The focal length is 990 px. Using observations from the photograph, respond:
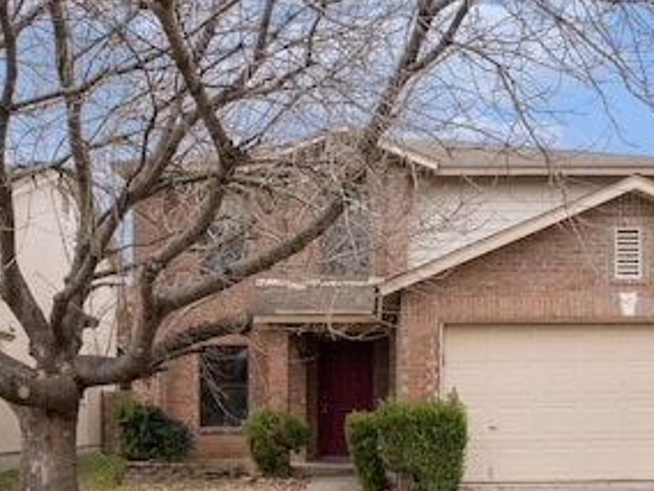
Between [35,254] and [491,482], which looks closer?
[491,482]

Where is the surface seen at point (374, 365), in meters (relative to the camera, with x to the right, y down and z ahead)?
(0.81, 2.04, 16.77)

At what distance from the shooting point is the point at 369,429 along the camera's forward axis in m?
11.8

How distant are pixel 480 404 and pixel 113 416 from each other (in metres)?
7.84

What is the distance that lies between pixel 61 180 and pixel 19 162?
828 mm

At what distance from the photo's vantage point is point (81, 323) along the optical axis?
9.33 meters

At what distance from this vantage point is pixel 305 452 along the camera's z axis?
16333 mm

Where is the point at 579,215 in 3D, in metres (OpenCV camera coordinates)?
(3.08, -0.37, 11.95)

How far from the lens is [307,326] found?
15.2 meters

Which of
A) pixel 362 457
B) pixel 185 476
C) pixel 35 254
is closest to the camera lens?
pixel 362 457

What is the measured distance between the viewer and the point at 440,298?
12.2 meters

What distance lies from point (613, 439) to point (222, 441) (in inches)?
275

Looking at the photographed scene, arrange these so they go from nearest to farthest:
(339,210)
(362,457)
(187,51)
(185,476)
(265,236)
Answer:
1. (187,51)
2. (339,210)
3. (265,236)
4. (362,457)
5. (185,476)

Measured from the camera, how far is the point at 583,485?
39.3 feet

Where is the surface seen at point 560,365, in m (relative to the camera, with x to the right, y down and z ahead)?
(2.93, 1.50, 12.25)

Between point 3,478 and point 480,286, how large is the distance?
8.98 meters

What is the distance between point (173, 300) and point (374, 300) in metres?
6.04

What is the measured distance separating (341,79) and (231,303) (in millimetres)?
9880

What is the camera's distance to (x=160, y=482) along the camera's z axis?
14973 mm

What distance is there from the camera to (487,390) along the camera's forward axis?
1224cm

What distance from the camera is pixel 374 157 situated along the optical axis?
321 inches

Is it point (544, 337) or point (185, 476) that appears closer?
point (544, 337)

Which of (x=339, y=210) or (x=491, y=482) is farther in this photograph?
(x=491, y=482)
